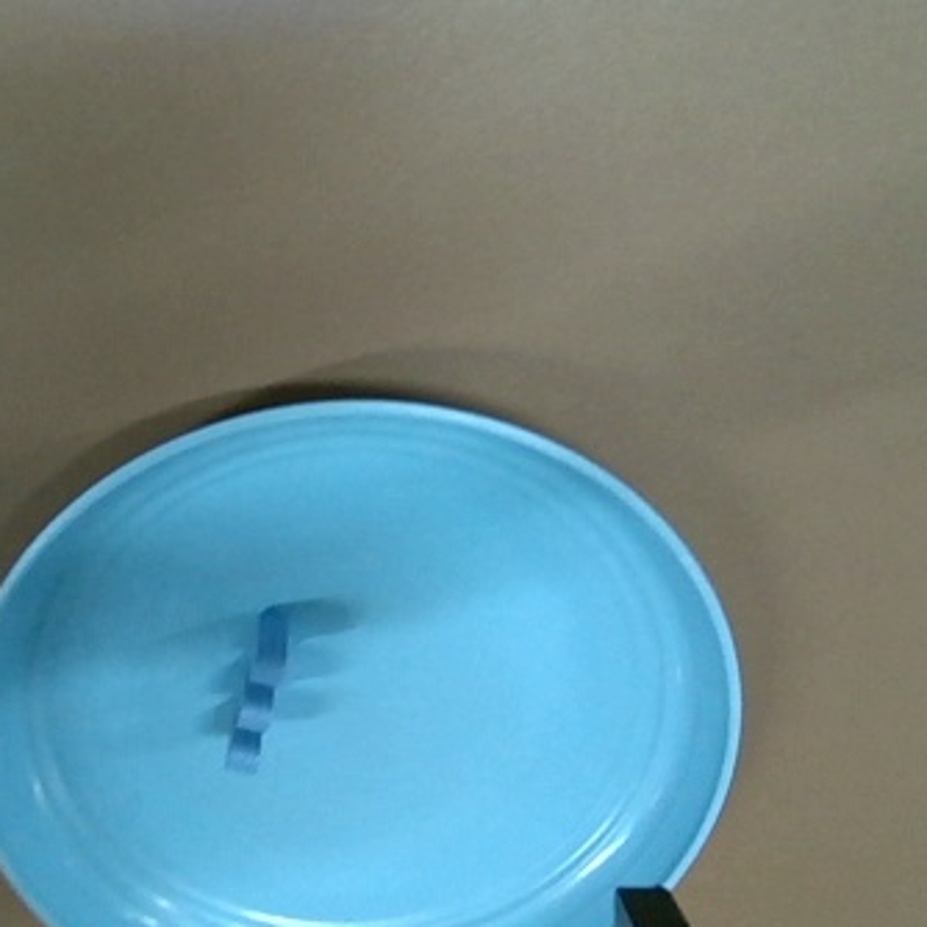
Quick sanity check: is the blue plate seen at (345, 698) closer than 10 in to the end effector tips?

Yep

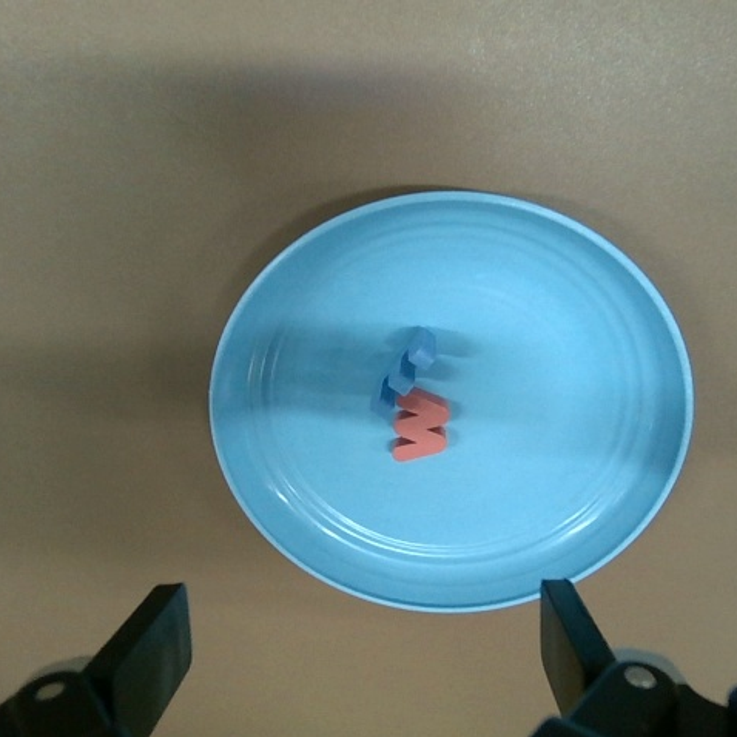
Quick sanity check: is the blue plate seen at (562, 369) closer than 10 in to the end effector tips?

Yep

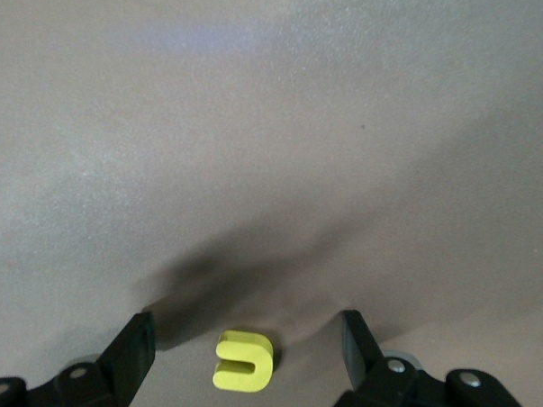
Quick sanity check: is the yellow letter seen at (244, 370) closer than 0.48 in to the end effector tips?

Nope

